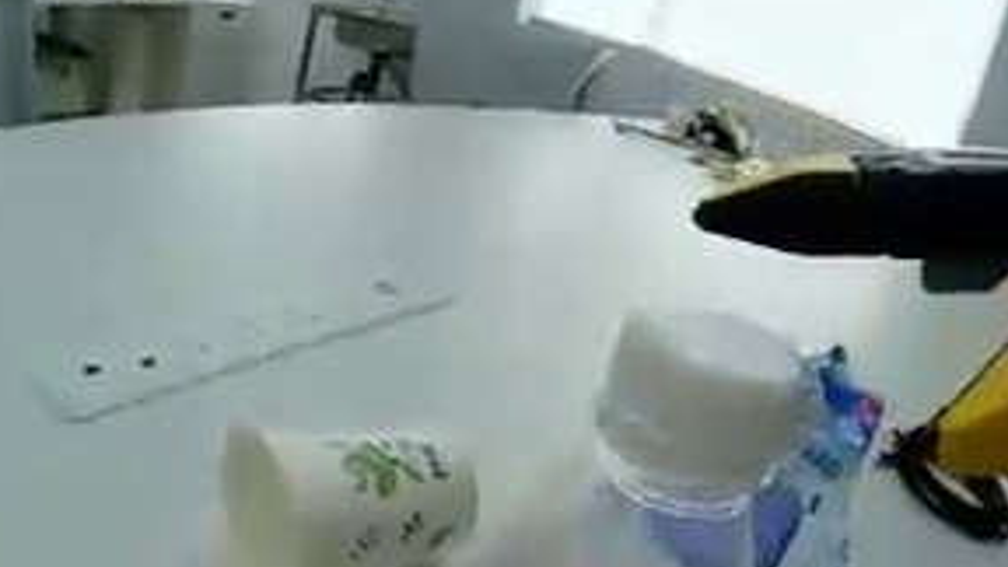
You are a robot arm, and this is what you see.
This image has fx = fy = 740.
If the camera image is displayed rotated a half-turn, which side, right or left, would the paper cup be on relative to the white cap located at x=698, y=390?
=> right
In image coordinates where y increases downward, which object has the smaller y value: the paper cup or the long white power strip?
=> the long white power strip
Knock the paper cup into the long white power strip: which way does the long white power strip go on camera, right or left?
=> left
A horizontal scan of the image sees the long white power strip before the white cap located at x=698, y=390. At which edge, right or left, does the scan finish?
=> right
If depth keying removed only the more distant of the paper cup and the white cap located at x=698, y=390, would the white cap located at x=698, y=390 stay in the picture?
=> yes
